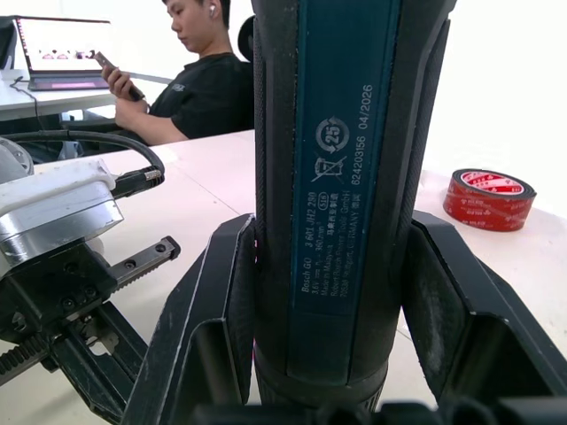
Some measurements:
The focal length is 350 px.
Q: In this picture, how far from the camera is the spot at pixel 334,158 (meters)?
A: 0.065 m from the camera.
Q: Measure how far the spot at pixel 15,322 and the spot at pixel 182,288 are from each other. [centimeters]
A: roughly 11.2 cm
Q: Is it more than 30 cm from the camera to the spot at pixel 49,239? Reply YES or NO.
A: NO
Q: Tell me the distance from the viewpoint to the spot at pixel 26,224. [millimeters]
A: Estimated at 114 mm.
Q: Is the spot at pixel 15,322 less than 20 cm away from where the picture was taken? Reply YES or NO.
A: YES
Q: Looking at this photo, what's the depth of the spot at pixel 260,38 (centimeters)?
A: 6.4 cm or so.
